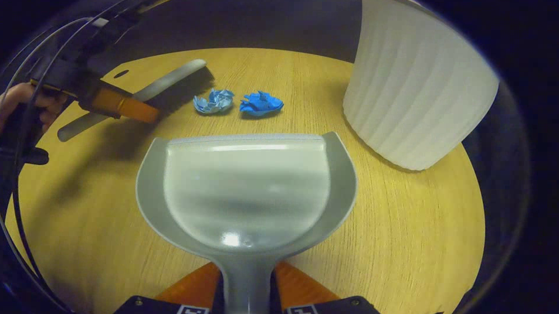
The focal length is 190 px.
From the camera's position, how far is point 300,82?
316mm

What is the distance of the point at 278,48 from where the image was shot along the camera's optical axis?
1.475ft

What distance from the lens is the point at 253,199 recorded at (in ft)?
0.49

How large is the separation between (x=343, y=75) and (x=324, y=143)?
28.7 centimetres

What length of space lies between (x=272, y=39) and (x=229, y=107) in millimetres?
360

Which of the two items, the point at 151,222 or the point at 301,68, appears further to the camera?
the point at 301,68

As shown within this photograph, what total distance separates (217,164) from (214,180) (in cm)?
1.8

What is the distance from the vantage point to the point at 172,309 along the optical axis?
4.6 cm

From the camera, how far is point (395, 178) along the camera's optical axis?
205 mm

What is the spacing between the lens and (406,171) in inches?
8.47

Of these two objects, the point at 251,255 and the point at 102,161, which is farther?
the point at 102,161

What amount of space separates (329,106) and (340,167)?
0.504 ft

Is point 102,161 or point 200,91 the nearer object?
point 102,161

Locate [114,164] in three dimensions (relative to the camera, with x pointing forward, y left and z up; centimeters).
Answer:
(17.4, 21.1, -0.3)

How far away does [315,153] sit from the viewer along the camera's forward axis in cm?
18.1

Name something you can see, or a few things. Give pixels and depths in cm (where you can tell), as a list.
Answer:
- bin [414,81]
- pale wooden tabletop [399,228]: 16.3 cm
- dustpan [247,190]: 15.6 cm

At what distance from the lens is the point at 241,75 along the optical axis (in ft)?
1.04

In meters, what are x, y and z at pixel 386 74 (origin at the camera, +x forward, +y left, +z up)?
(0.151, -0.112, 0.099)
